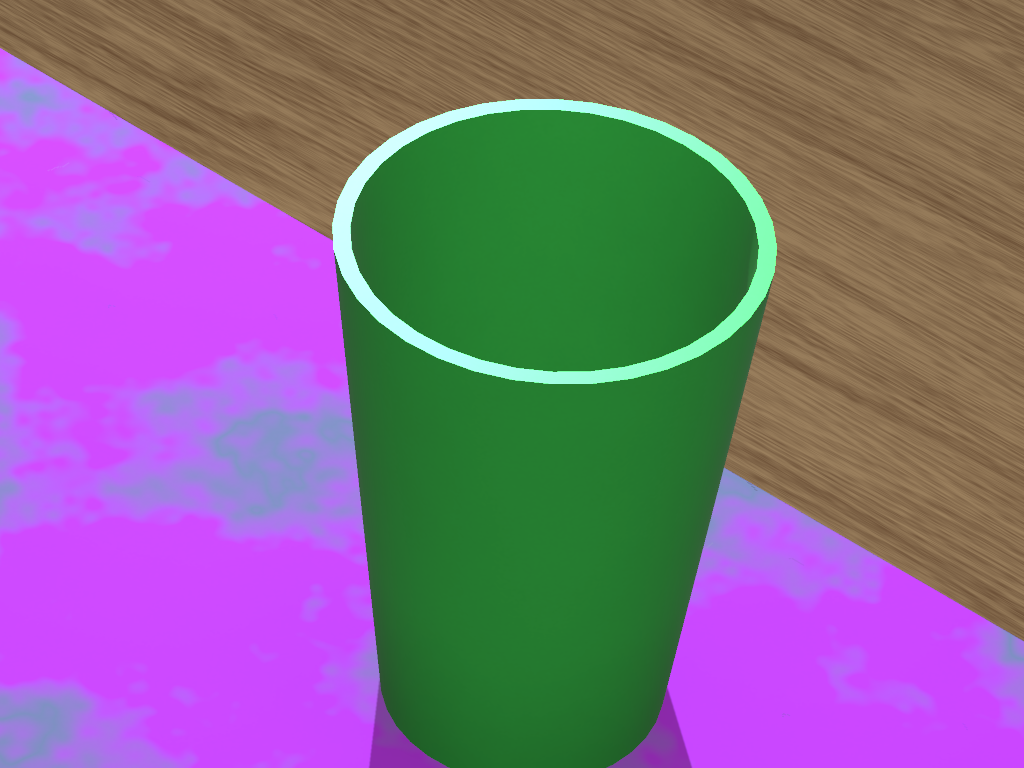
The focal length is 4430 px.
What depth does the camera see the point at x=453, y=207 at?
It's roughly 0.769 metres from the lens.
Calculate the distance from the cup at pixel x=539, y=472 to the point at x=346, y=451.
I'd say 0.131 metres.
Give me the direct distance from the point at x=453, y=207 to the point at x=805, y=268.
About 1.354 metres apart.
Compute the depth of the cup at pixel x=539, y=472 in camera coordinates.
Its depth is about 0.726 metres.
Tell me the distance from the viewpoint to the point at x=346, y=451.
Estimated at 0.851 metres.
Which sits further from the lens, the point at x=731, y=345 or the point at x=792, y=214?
The point at x=792, y=214 is farther.
